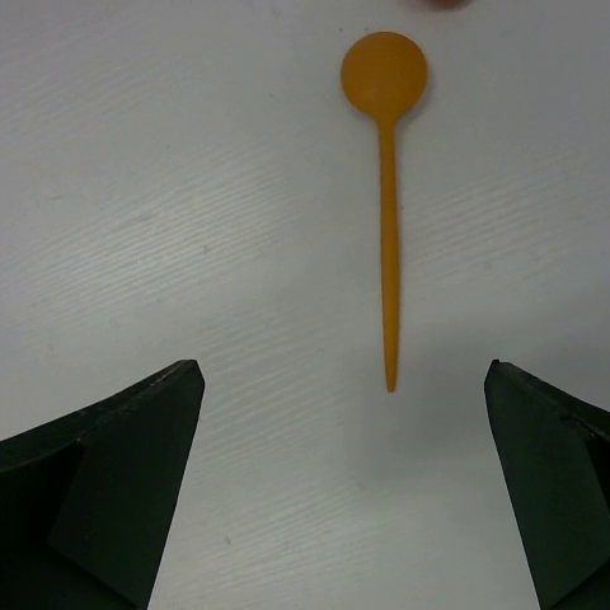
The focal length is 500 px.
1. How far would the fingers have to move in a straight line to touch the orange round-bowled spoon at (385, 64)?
~16.3 cm.
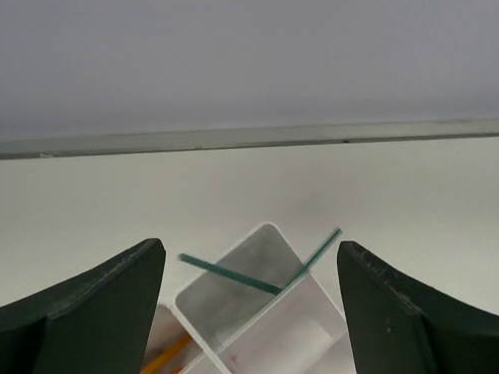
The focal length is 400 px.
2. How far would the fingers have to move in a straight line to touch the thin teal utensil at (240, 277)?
~19.2 cm.
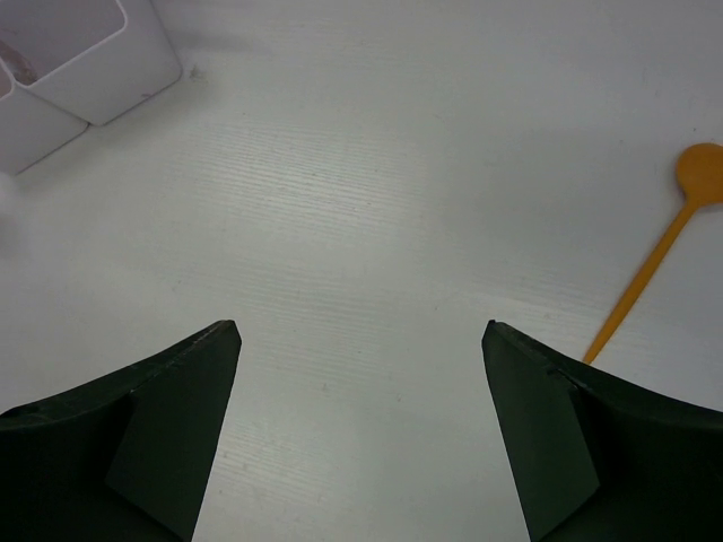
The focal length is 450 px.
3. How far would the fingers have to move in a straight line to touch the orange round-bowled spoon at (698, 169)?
~27.3 cm.
